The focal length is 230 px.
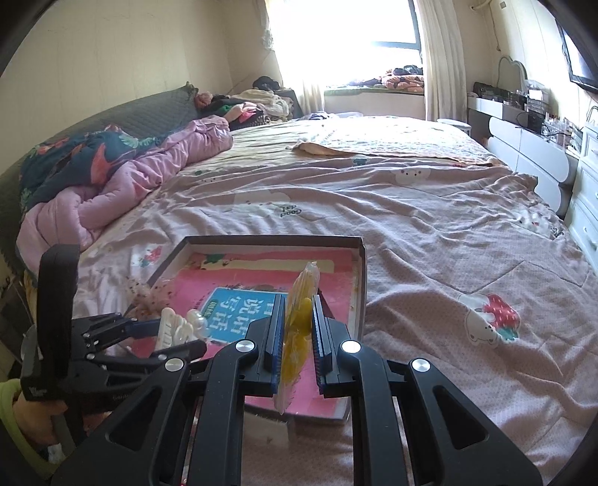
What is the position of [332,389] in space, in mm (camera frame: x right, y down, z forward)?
(12, 47, 64)

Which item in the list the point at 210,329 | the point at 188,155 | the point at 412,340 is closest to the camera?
the point at 412,340

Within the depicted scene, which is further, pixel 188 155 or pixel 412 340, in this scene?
pixel 188 155

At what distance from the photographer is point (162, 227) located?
1.612 feet

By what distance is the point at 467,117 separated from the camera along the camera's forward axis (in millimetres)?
1728

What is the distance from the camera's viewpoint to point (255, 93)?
2.049 m

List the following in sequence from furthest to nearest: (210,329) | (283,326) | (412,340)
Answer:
1. (210,329)
2. (412,340)
3. (283,326)

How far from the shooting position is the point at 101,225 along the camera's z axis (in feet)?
2.070

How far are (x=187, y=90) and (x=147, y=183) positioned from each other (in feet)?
5.373

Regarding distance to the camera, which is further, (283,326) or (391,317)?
(391,317)

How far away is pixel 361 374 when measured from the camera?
6.2 centimetres

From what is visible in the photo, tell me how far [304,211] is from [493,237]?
35.5 centimetres

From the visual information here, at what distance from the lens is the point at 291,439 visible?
5.73 inches

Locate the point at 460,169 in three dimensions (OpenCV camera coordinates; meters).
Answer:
(0.425, -0.198, 0.460)

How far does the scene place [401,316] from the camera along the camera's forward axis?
8.68 inches

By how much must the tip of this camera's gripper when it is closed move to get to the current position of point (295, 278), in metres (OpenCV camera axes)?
(-0.003, 0.008, 0.179)

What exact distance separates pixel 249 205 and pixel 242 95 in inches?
87.07

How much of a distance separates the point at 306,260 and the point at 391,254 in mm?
120

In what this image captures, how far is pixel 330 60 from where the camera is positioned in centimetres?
210.7

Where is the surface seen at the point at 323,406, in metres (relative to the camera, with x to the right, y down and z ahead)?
(0.025, 0.147, 0.172)

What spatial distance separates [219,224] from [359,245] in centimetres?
29.7

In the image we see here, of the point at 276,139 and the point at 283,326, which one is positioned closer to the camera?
the point at 283,326

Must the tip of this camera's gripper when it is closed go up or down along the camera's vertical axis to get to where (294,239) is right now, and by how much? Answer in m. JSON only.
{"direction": "up", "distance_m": 0.045}

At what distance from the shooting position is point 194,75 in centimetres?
186.1

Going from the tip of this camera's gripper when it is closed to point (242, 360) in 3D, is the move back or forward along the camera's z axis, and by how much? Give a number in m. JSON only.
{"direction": "back", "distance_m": 0.059}

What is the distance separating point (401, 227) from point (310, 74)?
265.5 cm

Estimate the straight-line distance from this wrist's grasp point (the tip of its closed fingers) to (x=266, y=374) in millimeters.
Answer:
62
